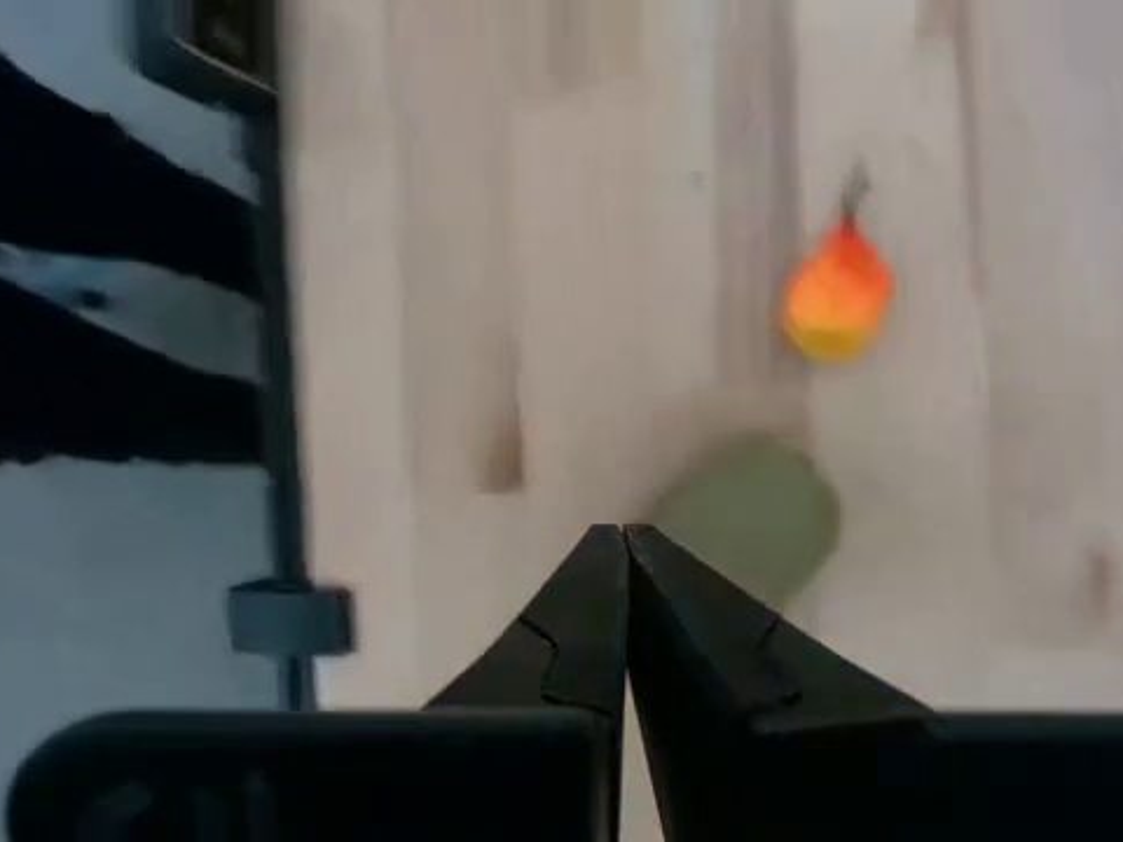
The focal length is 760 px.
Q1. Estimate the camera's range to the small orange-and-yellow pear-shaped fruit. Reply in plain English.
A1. Estimated at 19.7 centimetres.

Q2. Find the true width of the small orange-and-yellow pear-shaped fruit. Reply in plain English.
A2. roughly 3.1 centimetres

